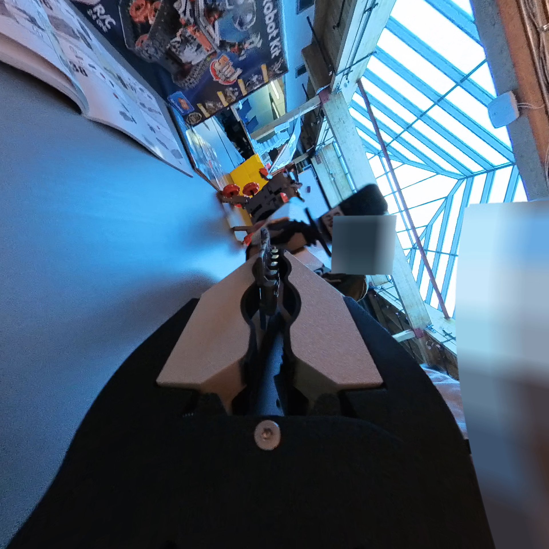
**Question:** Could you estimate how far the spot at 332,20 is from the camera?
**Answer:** 466.6 centimetres

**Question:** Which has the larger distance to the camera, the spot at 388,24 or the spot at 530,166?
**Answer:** The spot at 388,24

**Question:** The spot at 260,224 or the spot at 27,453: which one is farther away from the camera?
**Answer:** The spot at 260,224

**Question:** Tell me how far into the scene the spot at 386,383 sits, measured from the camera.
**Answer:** 6.4 centimetres

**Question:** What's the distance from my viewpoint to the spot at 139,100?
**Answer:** 28.2 centimetres

